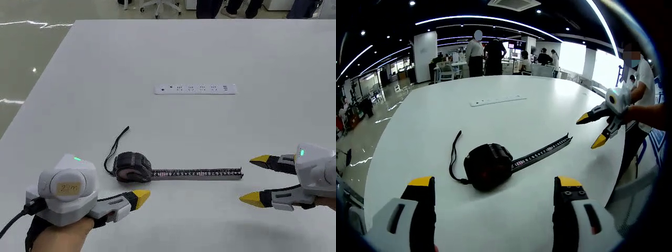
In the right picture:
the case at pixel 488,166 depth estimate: 15 cm
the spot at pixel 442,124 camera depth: 35 cm
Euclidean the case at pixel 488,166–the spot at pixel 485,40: 726 cm
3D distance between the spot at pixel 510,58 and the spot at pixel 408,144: 388 cm
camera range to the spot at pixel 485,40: 507 cm
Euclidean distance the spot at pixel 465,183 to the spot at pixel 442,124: 23 cm
